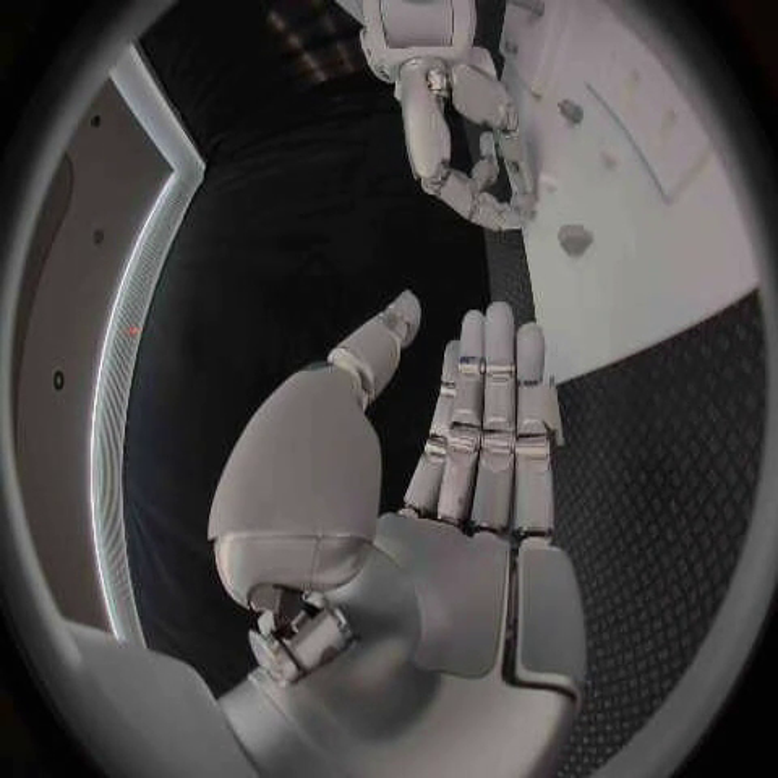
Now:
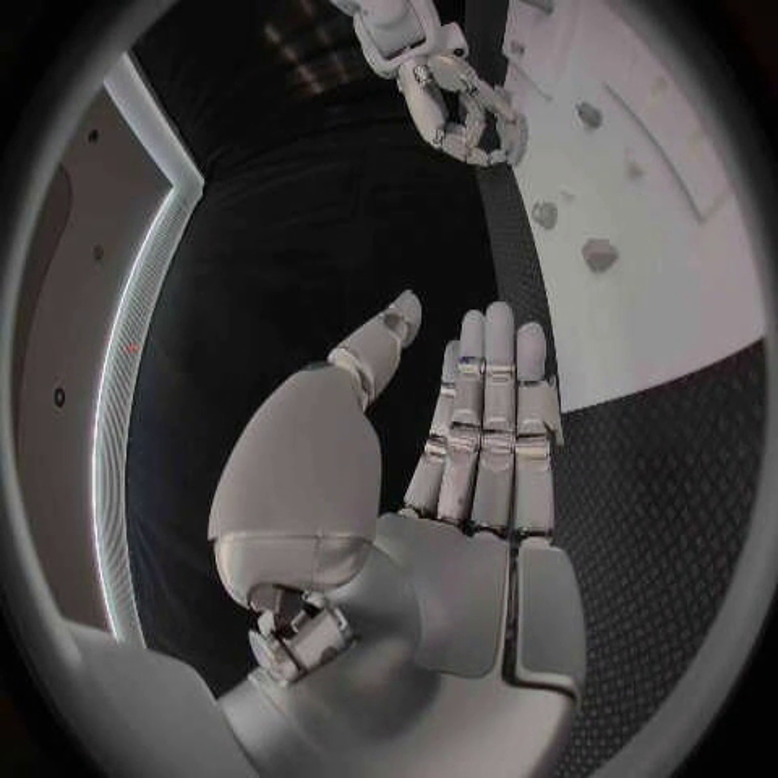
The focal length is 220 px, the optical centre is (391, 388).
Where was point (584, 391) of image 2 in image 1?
[568, 369]
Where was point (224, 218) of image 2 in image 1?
[225, 203]
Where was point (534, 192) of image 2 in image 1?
[521, 185]
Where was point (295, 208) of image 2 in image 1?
[296, 196]
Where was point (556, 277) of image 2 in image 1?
[540, 265]
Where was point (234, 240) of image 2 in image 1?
[234, 226]
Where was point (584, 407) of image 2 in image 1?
[565, 382]
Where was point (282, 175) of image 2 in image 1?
[284, 163]
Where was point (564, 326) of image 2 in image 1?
[546, 311]
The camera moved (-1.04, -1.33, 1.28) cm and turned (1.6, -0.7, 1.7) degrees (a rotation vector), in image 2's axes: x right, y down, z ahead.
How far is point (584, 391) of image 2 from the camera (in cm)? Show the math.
Same point in image 1: (568, 369)
Lens distortion: too large to triangulate
Depth by eye ~ 13.7 cm
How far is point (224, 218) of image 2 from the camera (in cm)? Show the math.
Same point in image 1: (225, 203)
Lens distortion: too large to triangulate
Depth by eye ~ 85.9 cm
